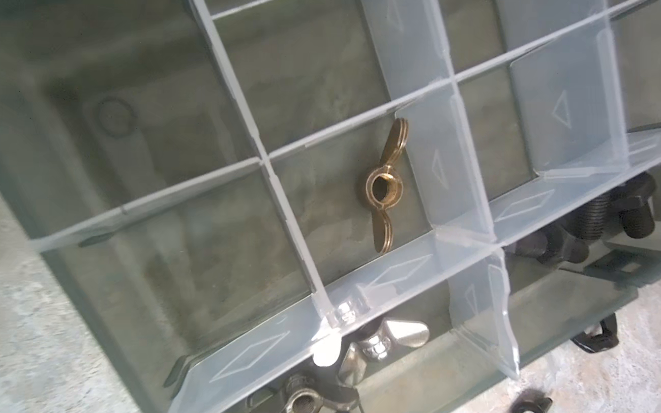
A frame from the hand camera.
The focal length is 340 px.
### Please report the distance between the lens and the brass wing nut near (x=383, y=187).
18.0 centimeters

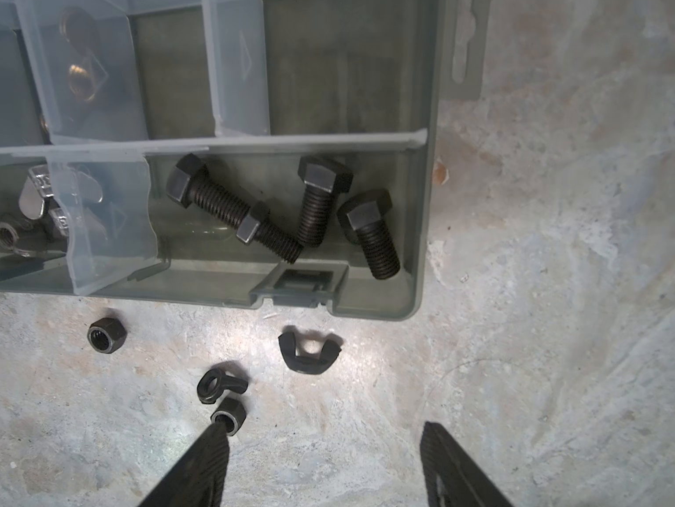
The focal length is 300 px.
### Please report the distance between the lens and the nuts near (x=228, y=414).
19.5 centimeters

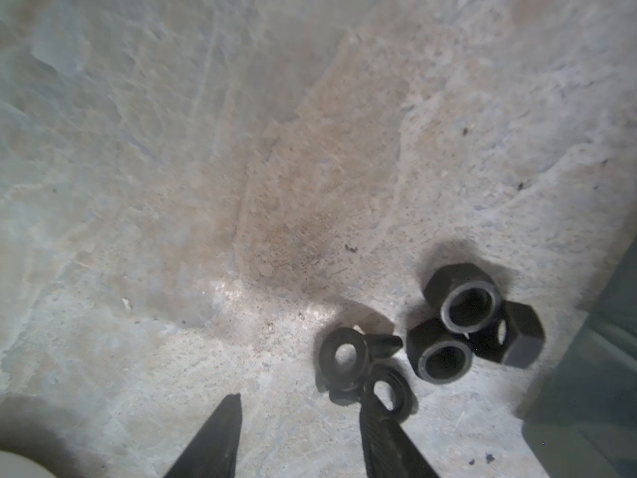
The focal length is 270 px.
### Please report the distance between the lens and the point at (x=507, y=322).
9.3 centimeters

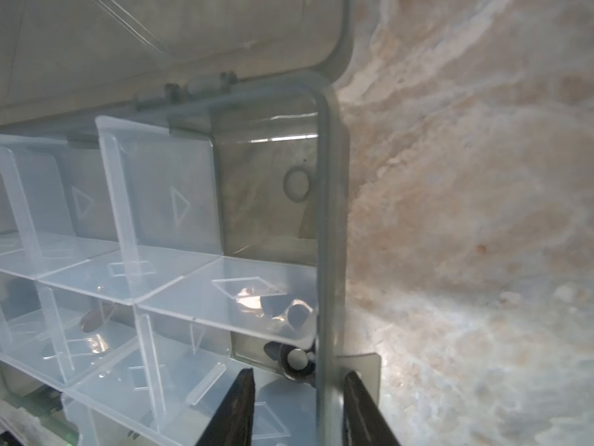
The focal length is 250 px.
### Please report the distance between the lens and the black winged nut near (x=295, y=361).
13.4 centimeters

